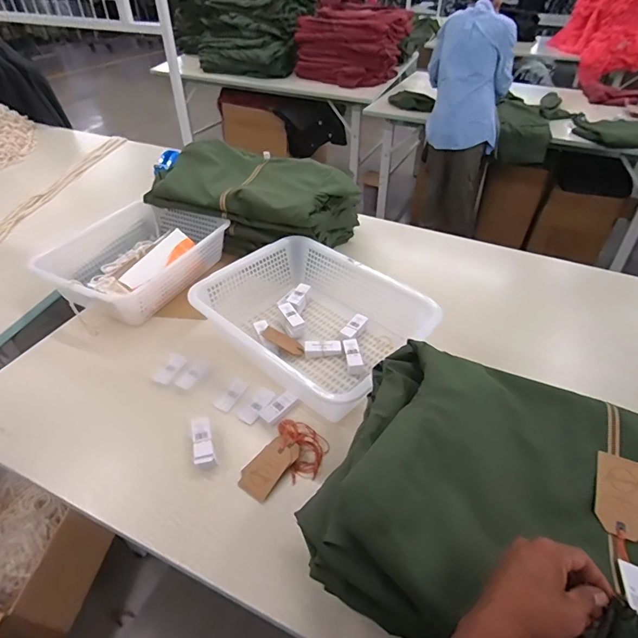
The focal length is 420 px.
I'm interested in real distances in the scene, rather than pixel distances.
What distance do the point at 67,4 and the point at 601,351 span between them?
6.462 ft

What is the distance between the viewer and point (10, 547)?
47.01 inches

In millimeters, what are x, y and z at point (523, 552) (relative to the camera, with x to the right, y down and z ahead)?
(186, 212, 385)

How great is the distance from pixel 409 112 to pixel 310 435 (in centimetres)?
220.0

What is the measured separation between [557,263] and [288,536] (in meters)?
1.113

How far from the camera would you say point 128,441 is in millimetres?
795

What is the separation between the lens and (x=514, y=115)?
94.97 inches

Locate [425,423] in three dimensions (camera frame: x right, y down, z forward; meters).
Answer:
(0.138, 0.136, 0.549)

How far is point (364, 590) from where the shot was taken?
1.582 feet

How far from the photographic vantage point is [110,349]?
3.162 feet

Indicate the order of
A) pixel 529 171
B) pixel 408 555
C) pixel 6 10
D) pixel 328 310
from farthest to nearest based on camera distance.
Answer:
pixel 529 171 > pixel 6 10 > pixel 328 310 > pixel 408 555

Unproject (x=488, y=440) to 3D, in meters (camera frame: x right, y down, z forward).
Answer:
(0.226, 0.162, 0.564)

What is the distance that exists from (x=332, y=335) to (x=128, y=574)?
0.963 m

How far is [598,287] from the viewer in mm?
1269

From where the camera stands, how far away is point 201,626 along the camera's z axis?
121.0 centimetres

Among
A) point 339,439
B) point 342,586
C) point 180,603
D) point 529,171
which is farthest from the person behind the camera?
point 529,171

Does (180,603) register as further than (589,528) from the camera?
Yes

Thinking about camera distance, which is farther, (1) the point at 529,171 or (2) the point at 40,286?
(1) the point at 529,171

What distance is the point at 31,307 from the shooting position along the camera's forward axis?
3.531 feet

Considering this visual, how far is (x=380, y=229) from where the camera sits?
1402 millimetres

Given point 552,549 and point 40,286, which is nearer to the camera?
point 552,549

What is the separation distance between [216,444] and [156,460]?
0.360 ft

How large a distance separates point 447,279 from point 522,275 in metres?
0.222
